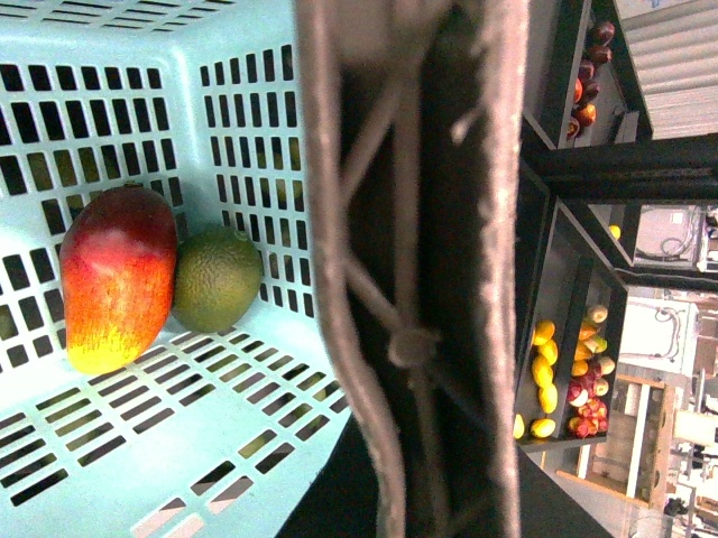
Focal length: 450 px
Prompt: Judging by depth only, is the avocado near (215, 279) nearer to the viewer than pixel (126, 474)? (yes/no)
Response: no

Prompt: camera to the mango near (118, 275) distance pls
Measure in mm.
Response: I'd say 234 mm.

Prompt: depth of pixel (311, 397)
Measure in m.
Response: About 0.28 m.

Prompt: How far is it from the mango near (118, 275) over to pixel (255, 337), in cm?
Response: Looks like 12 cm.

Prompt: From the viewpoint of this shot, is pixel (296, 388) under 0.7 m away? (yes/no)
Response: yes

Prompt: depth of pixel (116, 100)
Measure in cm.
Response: It's about 27 cm away.

